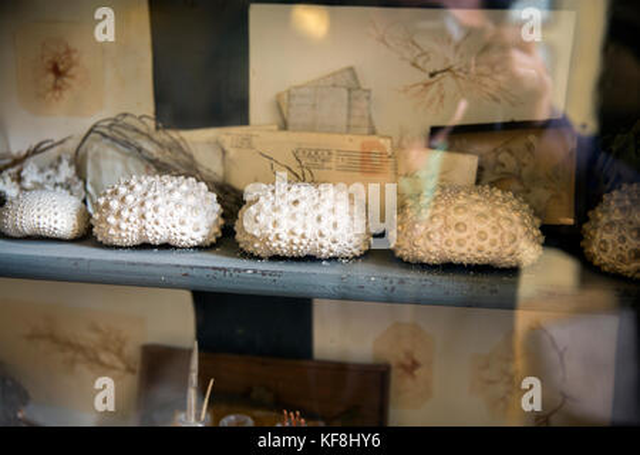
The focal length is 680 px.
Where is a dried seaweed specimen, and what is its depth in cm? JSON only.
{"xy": [447, 67], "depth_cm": 56.4}
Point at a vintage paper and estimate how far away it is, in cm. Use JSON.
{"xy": [306, 157], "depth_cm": 57.3}
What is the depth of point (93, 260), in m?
0.530
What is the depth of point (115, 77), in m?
0.606
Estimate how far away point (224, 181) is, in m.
0.597
